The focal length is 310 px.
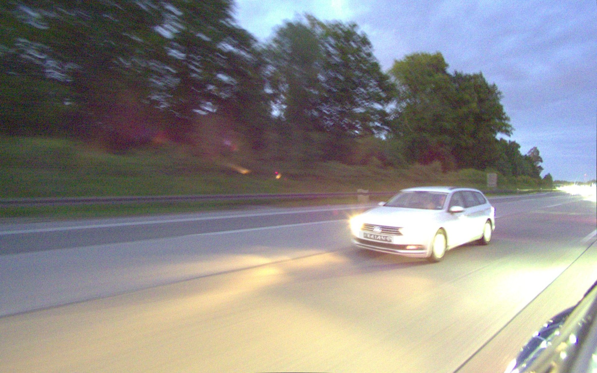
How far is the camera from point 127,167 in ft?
62.9

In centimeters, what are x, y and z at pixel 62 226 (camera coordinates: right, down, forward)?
(-805, 145, 1068)

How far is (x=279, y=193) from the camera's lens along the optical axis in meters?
20.6

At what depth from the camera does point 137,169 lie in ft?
63.5

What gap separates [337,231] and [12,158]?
17.0m

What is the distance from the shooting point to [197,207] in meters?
16.4

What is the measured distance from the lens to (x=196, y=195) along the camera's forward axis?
1681 cm

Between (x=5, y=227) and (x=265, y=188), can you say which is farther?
(x=265, y=188)

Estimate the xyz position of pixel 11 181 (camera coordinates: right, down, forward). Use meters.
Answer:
(-13.56, -0.05, 14.78)

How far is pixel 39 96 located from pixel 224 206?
1535 cm

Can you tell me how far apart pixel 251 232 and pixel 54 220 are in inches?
335

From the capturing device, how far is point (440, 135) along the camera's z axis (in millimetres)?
60287

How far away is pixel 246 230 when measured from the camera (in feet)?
32.5

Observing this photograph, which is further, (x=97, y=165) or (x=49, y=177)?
(x=97, y=165)

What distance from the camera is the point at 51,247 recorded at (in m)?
7.04

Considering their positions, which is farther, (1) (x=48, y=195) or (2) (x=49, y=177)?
(2) (x=49, y=177)

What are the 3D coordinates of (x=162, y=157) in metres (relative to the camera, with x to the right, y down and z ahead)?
(-9.05, -1.68, 21.21)

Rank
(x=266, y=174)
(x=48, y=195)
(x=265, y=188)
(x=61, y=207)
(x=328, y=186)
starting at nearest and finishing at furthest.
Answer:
1. (x=61, y=207)
2. (x=48, y=195)
3. (x=265, y=188)
4. (x=266, y=174)
5. (x=328, y=186)

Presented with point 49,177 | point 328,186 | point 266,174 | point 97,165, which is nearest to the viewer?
point 49,177

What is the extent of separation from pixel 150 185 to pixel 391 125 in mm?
36577

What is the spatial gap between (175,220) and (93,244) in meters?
4.87

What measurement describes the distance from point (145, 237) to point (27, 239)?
2.98 m

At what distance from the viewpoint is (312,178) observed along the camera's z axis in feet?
94.5
